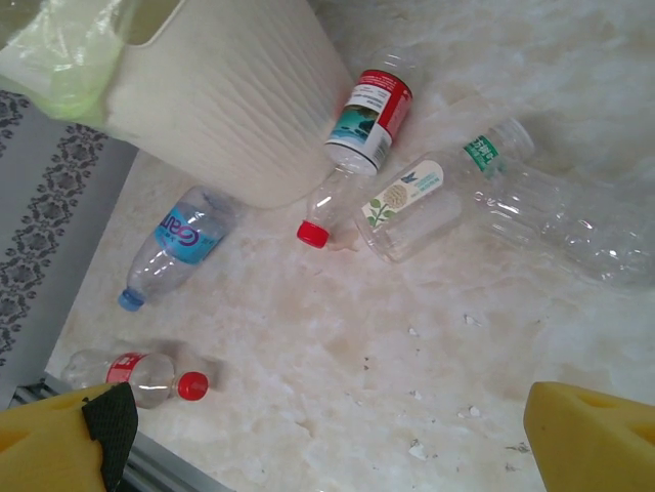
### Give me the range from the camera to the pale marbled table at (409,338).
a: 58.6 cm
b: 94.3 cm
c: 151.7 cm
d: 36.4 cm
d

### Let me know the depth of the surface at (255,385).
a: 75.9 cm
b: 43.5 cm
b

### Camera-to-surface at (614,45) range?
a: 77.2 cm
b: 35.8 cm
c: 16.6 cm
b

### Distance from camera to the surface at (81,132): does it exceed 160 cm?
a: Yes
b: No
b

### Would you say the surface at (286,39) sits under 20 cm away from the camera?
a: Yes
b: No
b

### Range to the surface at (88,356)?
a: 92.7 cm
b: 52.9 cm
b

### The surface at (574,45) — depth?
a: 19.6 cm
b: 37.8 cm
b

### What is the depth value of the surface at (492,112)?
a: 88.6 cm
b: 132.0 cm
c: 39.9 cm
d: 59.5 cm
c

